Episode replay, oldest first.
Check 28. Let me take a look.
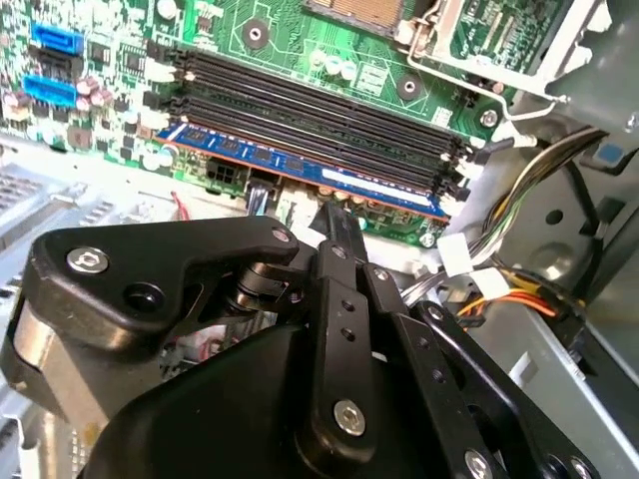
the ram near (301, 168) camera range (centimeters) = 18
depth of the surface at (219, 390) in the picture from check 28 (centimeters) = 6
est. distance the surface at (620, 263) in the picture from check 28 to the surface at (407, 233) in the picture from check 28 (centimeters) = 13
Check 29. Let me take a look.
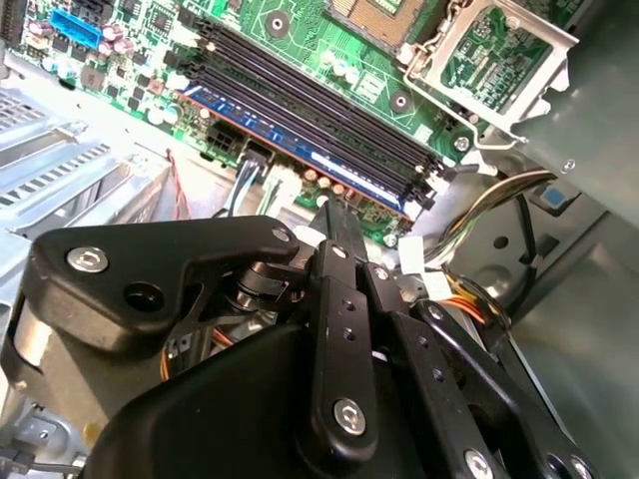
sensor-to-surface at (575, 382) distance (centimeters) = 23
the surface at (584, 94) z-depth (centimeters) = 18
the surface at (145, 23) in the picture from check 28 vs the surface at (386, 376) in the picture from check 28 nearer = surface at (386, 376) in the picture from check 28
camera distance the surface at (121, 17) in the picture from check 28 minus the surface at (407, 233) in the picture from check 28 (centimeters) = -6
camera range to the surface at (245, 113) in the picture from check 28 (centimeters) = 19
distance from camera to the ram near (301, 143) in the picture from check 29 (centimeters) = 21
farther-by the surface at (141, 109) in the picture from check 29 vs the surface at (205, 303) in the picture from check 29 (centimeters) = 12
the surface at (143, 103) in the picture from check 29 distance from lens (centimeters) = 22
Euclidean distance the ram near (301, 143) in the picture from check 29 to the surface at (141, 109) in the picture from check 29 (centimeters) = 9
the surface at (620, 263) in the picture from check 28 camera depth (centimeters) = 24
